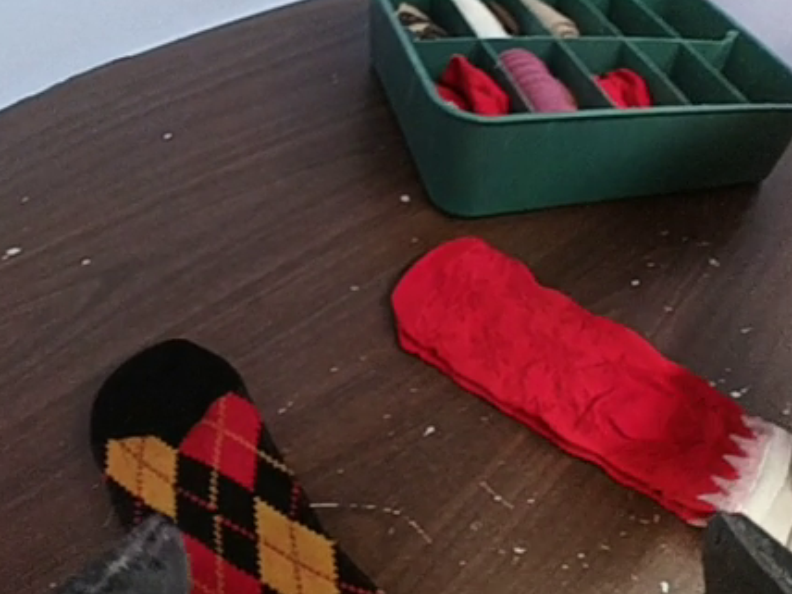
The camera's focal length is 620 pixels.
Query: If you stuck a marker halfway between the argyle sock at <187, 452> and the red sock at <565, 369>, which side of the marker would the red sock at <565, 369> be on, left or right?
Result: right
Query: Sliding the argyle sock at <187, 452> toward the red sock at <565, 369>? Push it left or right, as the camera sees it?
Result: right
